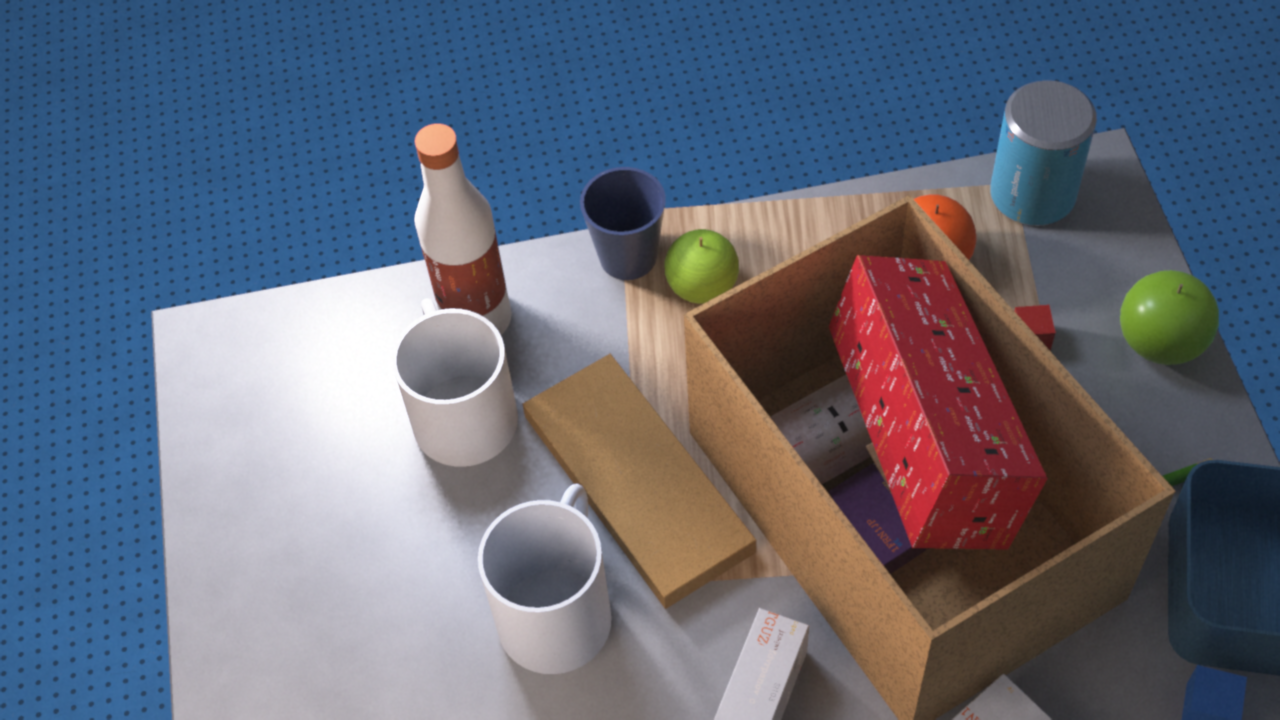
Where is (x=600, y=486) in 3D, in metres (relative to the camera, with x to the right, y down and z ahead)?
(-0.031, 0.098, 1.342)

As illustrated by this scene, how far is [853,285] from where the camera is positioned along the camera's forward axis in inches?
49.85

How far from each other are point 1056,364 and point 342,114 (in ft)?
5.271

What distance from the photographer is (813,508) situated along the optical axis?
1.191 meters

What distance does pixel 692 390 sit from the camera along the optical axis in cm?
132.2

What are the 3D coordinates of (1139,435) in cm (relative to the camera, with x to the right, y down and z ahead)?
(39.7, 6.0, 136.8)

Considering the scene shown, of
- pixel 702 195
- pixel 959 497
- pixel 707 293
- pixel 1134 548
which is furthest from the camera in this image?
pixel 702 195

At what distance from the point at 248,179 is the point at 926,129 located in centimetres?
99.4

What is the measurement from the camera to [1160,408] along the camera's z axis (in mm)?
1381

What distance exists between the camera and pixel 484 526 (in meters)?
1.354

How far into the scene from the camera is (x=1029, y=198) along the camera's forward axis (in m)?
1.451

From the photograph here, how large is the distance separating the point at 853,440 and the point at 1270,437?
3.621ft

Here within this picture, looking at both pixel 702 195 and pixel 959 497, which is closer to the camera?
pixel 959 497

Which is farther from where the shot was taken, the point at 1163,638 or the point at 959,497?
the point at 1163,638

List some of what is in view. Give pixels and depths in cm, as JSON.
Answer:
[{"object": "can", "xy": [1042, 152], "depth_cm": 139.9}]

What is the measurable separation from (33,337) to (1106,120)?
1.557m

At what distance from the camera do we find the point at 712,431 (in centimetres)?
132.7

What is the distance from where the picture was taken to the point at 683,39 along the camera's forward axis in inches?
103.68
